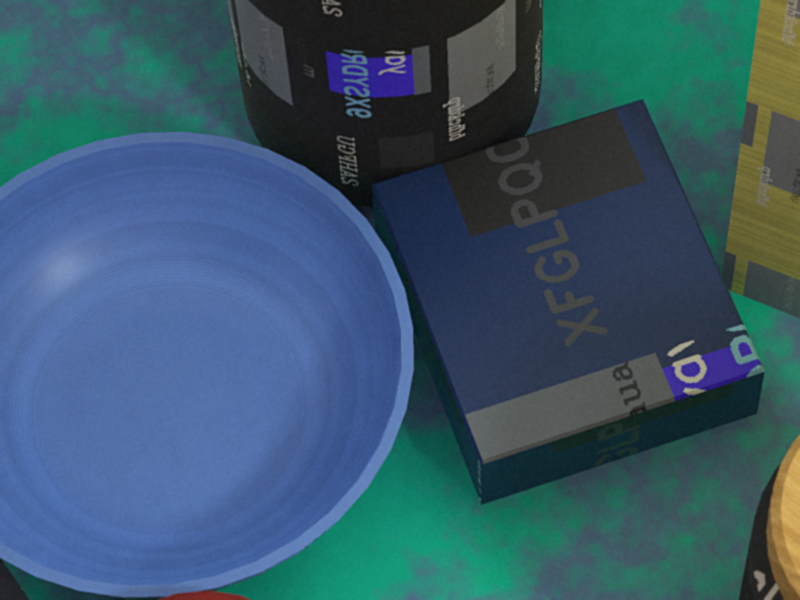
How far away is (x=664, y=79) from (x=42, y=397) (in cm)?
19.0

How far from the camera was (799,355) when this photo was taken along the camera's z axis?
2.451 feet

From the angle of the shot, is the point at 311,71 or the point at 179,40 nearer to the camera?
the point at 311,71

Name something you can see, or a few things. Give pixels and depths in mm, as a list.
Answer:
- box (566, 301): 727 mm

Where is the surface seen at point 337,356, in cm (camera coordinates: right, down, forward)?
(-1.6, 1.4, 74.0)

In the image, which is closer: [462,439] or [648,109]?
[462,439]

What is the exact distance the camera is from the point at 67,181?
0.746m

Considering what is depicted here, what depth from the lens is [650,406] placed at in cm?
71.3

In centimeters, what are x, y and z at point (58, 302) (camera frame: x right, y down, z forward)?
(-8.9, 0.1, 75.3)

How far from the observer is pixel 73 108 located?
78.9cm

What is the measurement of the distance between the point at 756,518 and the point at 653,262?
12.1 cm

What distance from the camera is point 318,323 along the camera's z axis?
74.5 centimetres

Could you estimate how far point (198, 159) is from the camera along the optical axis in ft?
2.449

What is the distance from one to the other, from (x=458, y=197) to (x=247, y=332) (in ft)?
0.215

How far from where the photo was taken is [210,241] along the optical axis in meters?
0.756

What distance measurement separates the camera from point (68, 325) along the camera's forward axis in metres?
0.753

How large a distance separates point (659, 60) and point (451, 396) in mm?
127
